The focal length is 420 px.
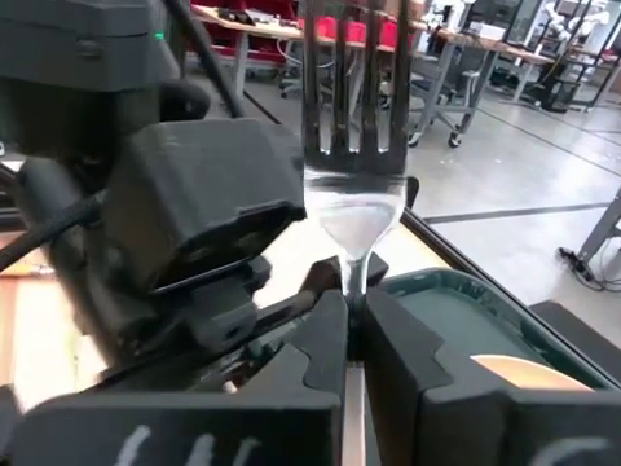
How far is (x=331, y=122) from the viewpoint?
101 millimetres

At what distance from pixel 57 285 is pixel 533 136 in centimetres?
504.9

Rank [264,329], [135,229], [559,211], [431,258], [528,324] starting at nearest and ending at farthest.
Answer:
[135,229]
[264,329]
[528,324]
[431,258]
[559,211]

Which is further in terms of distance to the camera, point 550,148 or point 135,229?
point 550,148

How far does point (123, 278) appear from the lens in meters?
0.139

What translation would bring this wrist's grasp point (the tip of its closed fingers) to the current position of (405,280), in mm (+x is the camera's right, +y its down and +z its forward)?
(108, 40, 412)

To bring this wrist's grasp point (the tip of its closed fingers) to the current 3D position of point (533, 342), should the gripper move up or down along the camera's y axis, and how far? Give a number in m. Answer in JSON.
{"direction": "down", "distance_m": 0.110}

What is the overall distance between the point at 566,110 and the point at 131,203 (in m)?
6.442

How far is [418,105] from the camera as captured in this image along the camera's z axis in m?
3.927

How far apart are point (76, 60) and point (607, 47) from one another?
654.4 centimetres

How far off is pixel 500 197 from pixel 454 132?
3.504 feet

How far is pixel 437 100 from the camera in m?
3.703

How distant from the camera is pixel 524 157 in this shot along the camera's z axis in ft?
13.159

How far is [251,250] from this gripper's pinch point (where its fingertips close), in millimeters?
55

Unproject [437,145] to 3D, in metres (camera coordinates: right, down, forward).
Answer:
(1.135, -0.779, 3.757)

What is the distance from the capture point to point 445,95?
12.456ft

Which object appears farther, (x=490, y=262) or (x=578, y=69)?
(x=578, y=69)

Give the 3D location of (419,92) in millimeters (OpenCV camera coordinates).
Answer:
(991, -1274, 3818)

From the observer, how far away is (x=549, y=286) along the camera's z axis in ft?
7.157

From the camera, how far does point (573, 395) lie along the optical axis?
0.036 meters

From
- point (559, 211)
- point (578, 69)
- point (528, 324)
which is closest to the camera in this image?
point (528, 324)

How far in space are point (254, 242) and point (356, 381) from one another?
2.72 inches

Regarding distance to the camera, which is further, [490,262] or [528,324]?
[490,262]

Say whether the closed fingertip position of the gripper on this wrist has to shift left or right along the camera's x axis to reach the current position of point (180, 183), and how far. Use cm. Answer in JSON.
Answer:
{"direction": "left", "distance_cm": 4.5}

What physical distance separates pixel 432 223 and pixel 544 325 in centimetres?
203.8

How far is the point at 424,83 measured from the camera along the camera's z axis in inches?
152.75

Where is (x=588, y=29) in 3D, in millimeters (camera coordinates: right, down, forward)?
(3224, -2368, 4868)
